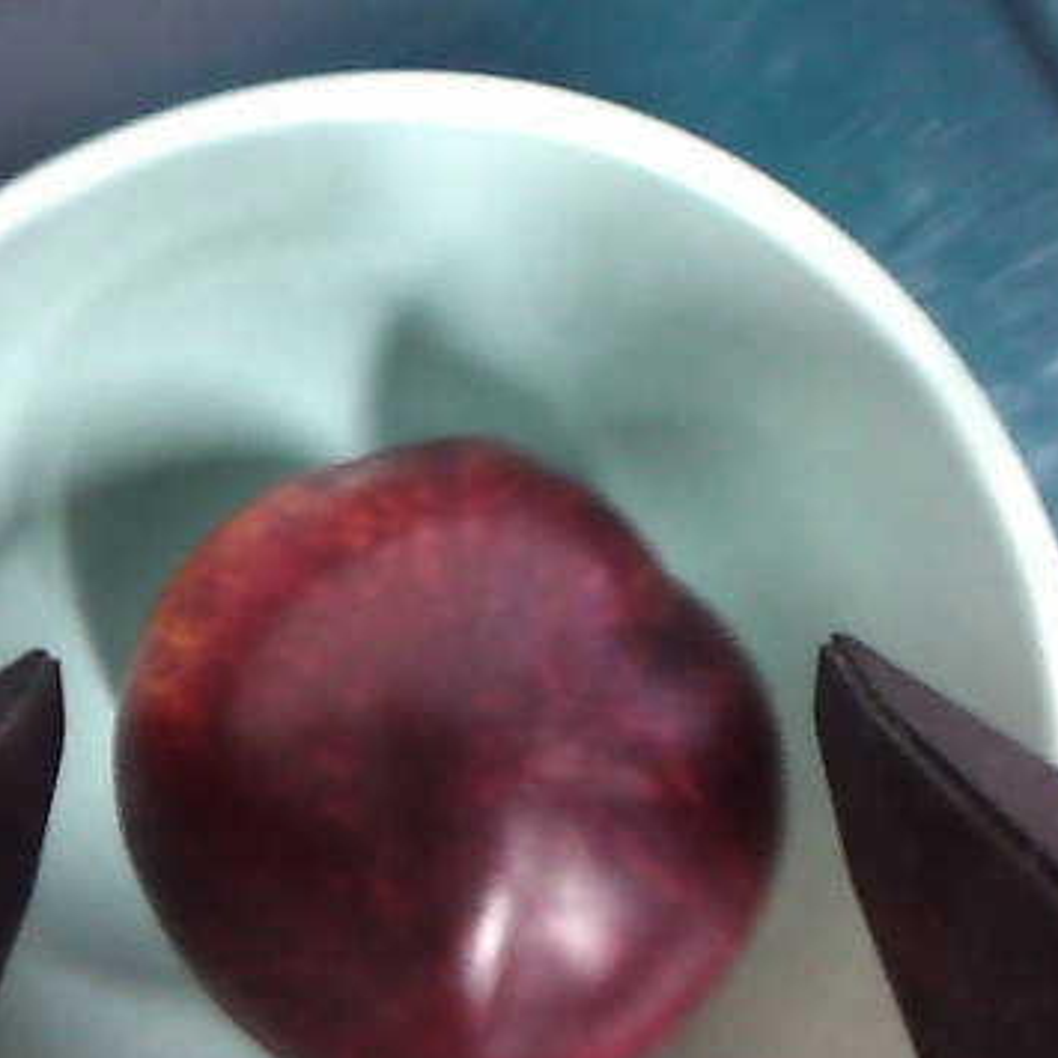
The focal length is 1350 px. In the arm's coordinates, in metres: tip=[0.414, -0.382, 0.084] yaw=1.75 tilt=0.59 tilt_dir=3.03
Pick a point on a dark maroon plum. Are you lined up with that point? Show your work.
Dark maroon plum: pixel (454, 764)
Where the gripper would land: (456, 681)
Error right in the image ≈ -0.003 m
Error up in the image ≈ -0.006 m
Image right, in the arm's axes = (cos(yaw), sin(yaw)) = (cos(1.75), sin(1.75)) = (-0.178, 0.984)
Image up, in the arm's axes = (-sin(yaw), cos(yaw)) = (-0.984, -0.178)
Move = error right × image right + error up × image up = -0.003 × (-0.178, 0.984) + (-0.006) × (-0.984, -0.178) = (0.006, -0.002) m
Target = tip + move = (0.414, -0.382) + (0.006, -0.002) = (0.420, -0.384) m
Length of the move = √(0.006² + (-0.002)²) = 0.006 m
Lined up (within 0.02 m)? 0.006 < 0.02, so yes
